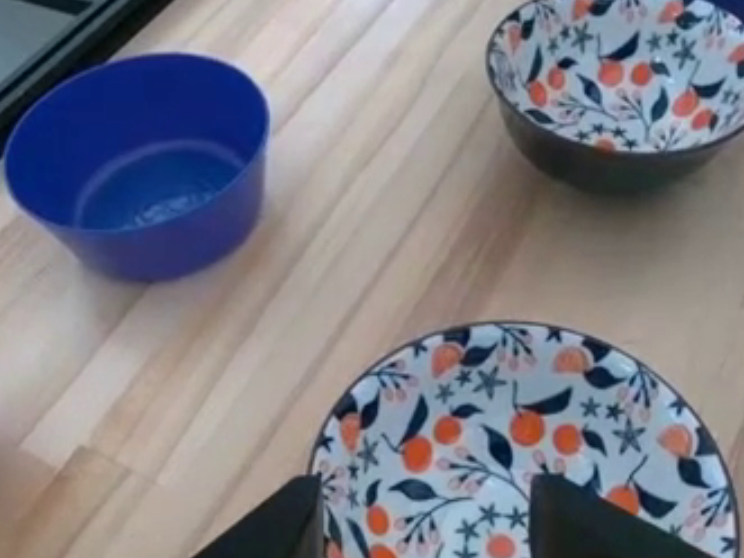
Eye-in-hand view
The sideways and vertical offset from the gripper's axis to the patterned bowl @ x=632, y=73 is 11.9 centimeters to the right and 7.9 centimeters up.
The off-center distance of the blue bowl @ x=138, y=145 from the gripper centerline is 12.9 centimeters to the left.
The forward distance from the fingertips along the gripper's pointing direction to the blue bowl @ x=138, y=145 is 29.7 centimeters.
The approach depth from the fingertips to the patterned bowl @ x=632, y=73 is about 28.8 centimeters.
